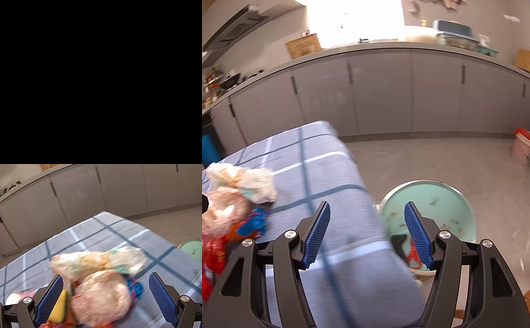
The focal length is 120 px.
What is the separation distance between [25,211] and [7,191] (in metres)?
0.46

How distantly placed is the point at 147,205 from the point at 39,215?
45.24 inches

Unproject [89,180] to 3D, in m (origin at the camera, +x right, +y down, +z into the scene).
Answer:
(-0.104, -0.581, 0.979)

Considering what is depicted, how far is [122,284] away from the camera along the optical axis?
0.578 feet

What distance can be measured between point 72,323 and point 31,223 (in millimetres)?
1307

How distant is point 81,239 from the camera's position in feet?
1.27

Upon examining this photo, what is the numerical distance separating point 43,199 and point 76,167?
443 mm

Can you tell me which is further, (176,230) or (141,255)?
(176,230)

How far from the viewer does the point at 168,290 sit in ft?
0.25

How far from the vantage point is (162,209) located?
1.20 meters

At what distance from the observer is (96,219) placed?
0.47m

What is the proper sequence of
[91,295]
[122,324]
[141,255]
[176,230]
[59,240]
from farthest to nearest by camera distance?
[176,230]
[59,240]
[141,255]
[122,324]
[91,295]

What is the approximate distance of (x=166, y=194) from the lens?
1.09 metres

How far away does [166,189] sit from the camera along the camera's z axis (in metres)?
1.05

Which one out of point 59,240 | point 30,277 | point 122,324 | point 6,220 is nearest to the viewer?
point 122,324

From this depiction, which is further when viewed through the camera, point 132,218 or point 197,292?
point 132,218

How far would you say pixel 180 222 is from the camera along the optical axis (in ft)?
3.53

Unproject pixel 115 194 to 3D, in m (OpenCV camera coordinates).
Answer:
(0.134, -0.485, 1.079)

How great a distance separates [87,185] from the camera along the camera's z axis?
100.9cm

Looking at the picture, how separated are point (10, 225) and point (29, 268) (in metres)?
1.23

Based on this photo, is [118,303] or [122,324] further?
[122,324]

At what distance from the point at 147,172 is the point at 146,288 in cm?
112.0

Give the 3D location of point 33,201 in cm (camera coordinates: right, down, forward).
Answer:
(-68.3, -43.7, 104.0)
